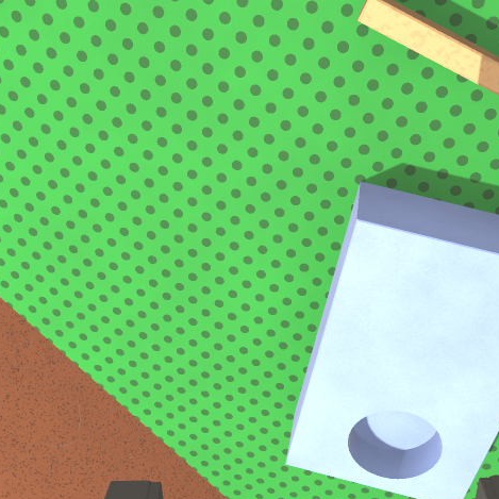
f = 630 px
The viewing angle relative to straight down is 31 degrees.
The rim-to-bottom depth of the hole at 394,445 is 0.019 m.
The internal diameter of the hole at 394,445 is 0.043 m.
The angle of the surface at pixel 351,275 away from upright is 90 degrees.
